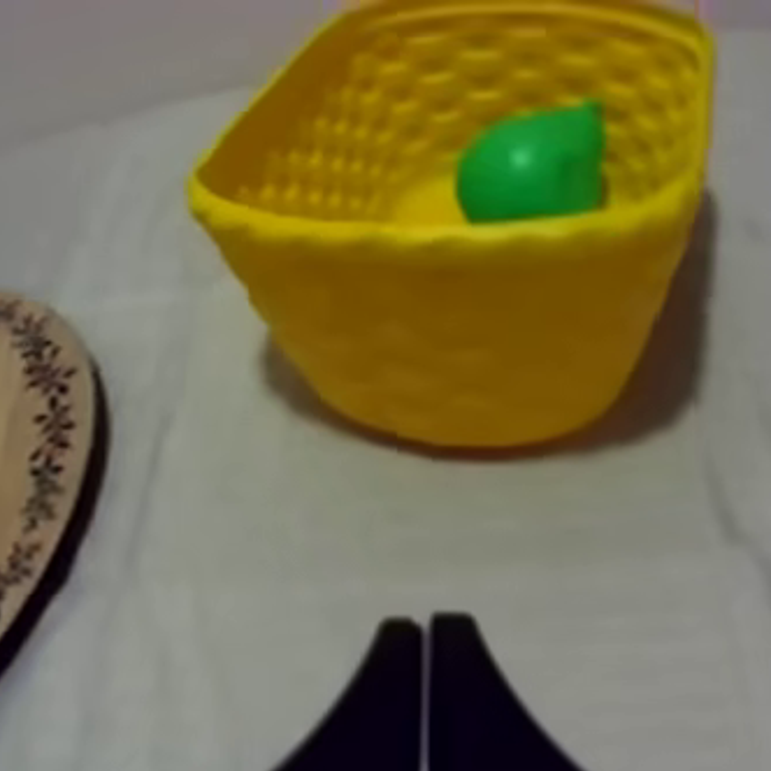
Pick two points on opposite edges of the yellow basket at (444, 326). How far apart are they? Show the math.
True size ≈ 16.0 cm
Edges: (200, 224), (693, 224)
Size in pixels = 693 - 200 = 493 px
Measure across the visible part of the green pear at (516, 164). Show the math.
True size ≈ 6.7 cm
Edges: (458, 172), (603, 154)
Size in pixels = sqrt((603 - 458)^2 + (172 - 154)^2) = 146 px
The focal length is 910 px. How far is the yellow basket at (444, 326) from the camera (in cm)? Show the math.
Depth = focal length * true size / size in pixels = 910 * 16.0 / 493 = 29.5 cm
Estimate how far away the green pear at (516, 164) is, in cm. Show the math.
Depth = focal length * true size / size in pixels = 910 * 6.7 / 146 = 41.8 cm
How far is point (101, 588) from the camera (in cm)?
31.7
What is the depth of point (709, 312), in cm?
38.5
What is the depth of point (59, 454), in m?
0.35
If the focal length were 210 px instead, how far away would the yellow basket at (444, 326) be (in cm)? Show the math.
Depth = focal length * true size / size in pixels = 210 * 16.0 / 493 = 6.8 cm
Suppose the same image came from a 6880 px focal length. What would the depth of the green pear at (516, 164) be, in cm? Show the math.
Depth = focal length * true size / size in pixels = 6880 * 6.7 / 146 = 315.7 cm
